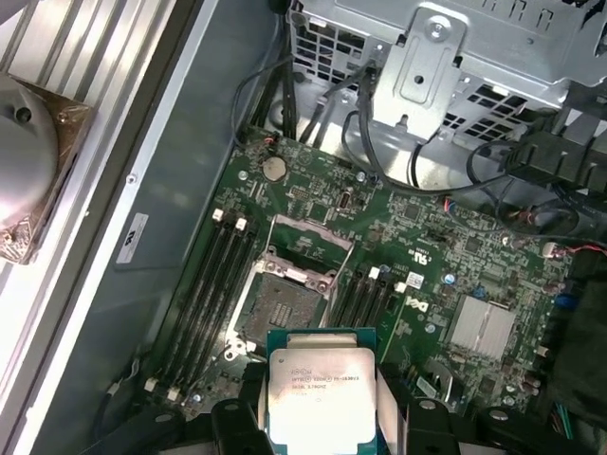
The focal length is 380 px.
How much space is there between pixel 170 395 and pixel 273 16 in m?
0.314

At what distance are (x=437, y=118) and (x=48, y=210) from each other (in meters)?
0.341

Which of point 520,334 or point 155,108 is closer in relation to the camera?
point 155,108

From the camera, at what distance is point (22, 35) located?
357 mm

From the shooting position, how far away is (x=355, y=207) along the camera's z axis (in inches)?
12.68

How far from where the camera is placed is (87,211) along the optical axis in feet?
0.566

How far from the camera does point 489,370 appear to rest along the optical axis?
313 mm

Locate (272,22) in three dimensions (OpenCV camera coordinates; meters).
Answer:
(-0.023, -0.170, 0.303)

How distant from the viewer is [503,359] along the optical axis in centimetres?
31.3

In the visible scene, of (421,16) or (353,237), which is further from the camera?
(353,237)

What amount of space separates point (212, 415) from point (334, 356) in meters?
0.061

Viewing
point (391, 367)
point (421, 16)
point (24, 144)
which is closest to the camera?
point (391, 367)

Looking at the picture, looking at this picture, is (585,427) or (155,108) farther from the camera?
(585,427)

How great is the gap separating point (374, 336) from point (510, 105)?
0.678 ft

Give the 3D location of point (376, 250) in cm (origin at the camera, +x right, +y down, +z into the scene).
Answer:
(6.3, 1.6, 32.0)

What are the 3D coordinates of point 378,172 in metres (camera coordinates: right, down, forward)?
(0.060, -0.046, 0.292)

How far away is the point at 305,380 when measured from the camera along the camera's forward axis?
0.495 ft

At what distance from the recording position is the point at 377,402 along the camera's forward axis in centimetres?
14.9

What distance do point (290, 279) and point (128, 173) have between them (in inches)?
6.78

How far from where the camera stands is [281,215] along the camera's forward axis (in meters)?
0.321

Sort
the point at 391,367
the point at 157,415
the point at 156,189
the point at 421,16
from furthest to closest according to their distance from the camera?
the point at 421,16 → the point at 156,189 → the point at 391,367 → the point at 157,415

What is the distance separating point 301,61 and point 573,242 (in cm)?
27.7

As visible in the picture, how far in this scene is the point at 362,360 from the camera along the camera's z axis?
0.152 meters
